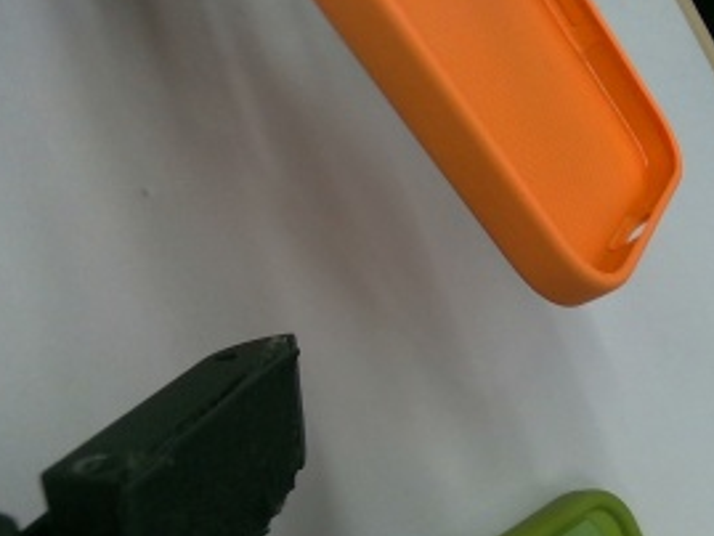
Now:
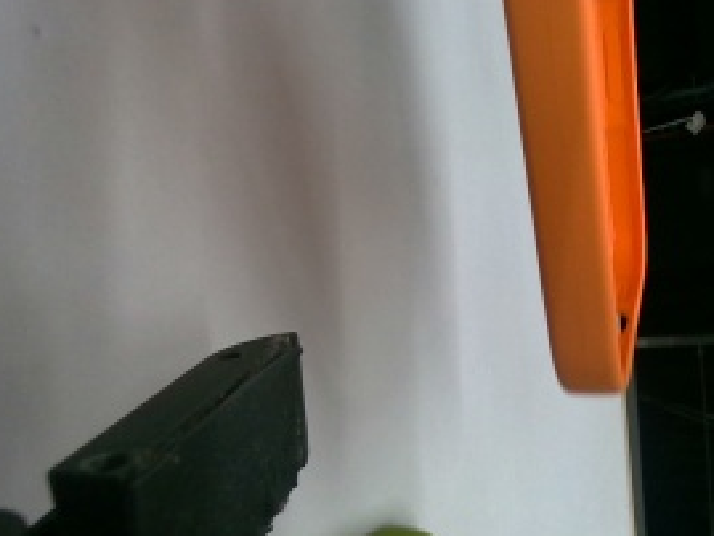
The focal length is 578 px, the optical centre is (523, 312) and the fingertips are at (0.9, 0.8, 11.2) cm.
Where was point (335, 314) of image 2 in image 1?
[447, 318]
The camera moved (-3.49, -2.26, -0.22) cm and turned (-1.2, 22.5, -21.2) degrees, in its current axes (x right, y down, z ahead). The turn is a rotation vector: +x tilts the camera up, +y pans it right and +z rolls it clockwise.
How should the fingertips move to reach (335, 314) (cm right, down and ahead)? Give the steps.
Match in image 1: (447, 318)
Lens distortion: small
Without the rotation = (447, 318) rotated by (1.2, -22.5, 21.2) degrees = (201, 228)
Shift in x = 201 - 335 = -134 px
Pixels from centre = 201 - 523 = -322 px
Depth = (focal length * move right - pixels from centre * move ahead) / shift = (578 * (-3.49) - (-322) * (-0.22)) / (-134) = (-2017.22 - 70.84) / (-134) = -2088.06 / (-134) = 15.6 cm
Right of the camera = (x - centre x) * depth / focal length = (335 - 523) * 15.6 / 578 = -5.1 cm
Down from the camera = (y - centre y) * depth / focal length = (314 - 312) * 15.6 / 578 = 0.1 cm
Offset = (right, down, depth) - fingertips = (-5.1, 0.1, 15.6) - (0.9, 0.8, 11.2) = (-6.0, -0.7, 4.4) cm
Would the fingertips close on that exact spot? no
